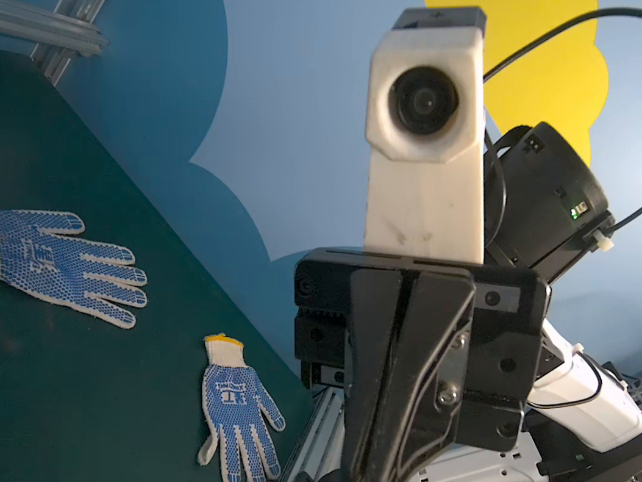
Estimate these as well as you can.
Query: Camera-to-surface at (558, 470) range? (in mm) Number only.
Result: 378
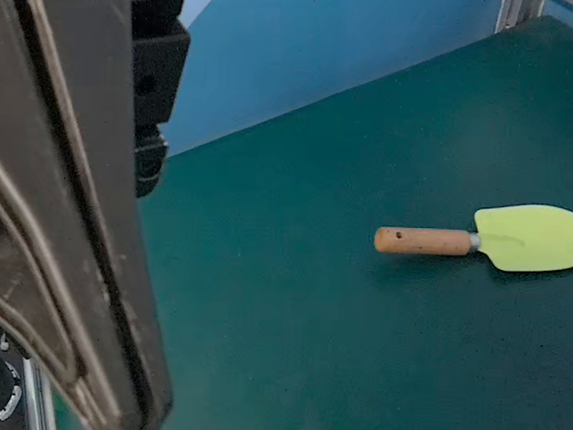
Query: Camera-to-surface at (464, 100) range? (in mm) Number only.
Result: 763
